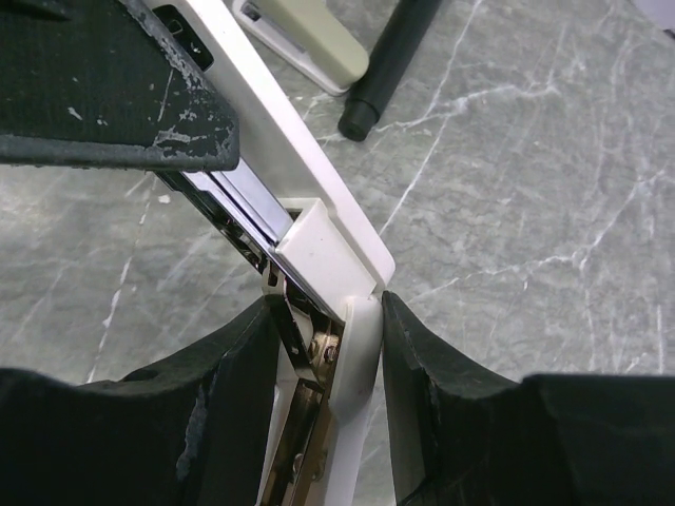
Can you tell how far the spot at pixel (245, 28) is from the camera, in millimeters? Roughly 314 mm from the viewpoint.
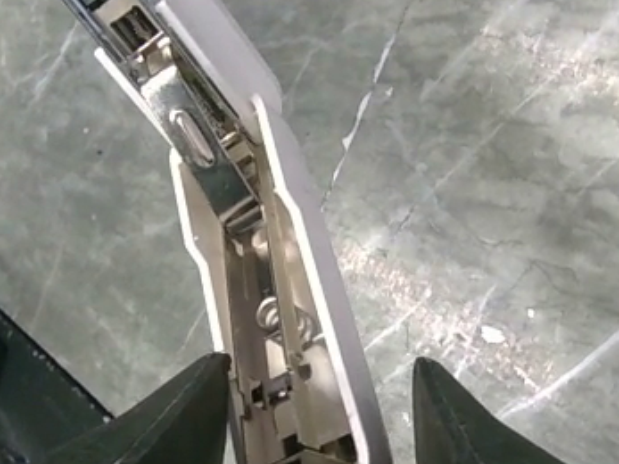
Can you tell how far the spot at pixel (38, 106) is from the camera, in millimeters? Roughly 388 mm from the viewpoint.
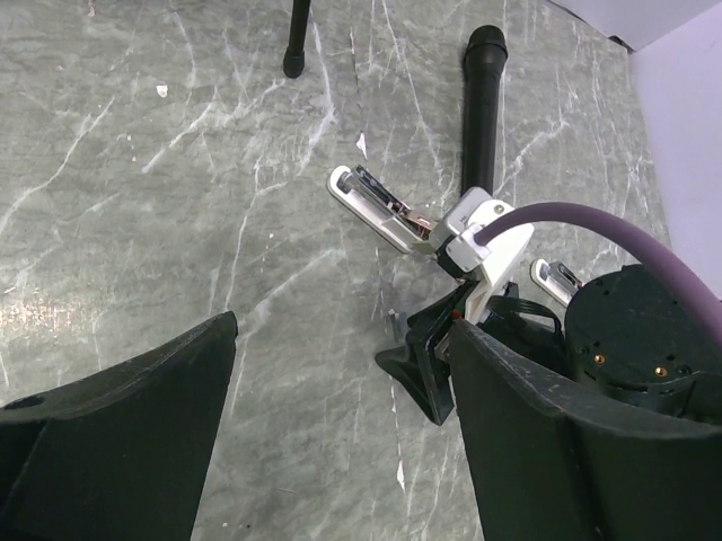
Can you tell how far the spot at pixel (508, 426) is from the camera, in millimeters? Roughly 90 mm from the viewpoint.
